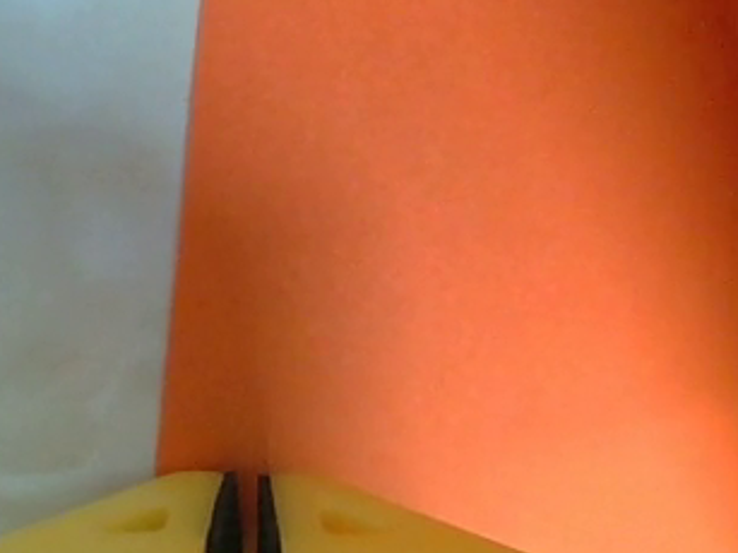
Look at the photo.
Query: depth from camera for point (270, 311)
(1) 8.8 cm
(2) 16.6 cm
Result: (1) 8.8 cm
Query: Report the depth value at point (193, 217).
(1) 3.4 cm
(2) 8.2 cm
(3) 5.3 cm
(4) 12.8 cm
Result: (2) 8.2 cm
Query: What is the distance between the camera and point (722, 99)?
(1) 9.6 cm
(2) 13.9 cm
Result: (1) 9.6 cm
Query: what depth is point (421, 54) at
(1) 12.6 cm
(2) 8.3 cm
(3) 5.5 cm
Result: (2) 8.3 cm
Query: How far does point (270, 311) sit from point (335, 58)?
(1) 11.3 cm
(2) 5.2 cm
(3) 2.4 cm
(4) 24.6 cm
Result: (3) 2.4 cm
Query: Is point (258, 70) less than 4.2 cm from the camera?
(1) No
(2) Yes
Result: (1) No
